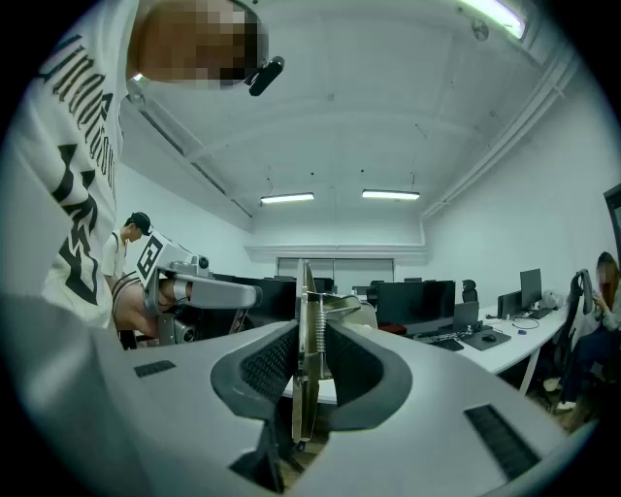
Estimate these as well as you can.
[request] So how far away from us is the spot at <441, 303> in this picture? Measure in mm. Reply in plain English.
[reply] In camera coordinates, the spot at <441, 303> has a depth of 802 mm.
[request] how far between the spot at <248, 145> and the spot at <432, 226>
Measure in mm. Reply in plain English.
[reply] Between the spot at <248, 145> and the spot at <432, 226>, the distance is 4866 mm.
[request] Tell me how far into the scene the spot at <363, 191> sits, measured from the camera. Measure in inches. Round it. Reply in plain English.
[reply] The spot at <363, 191> appears at a camera distance of 105 in.
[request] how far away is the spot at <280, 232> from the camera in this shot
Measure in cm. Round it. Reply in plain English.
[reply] The depth of the spot at <280, 232> is 439 cm.
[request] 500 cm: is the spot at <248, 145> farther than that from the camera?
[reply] No.
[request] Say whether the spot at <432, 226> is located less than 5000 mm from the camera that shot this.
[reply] Yes.
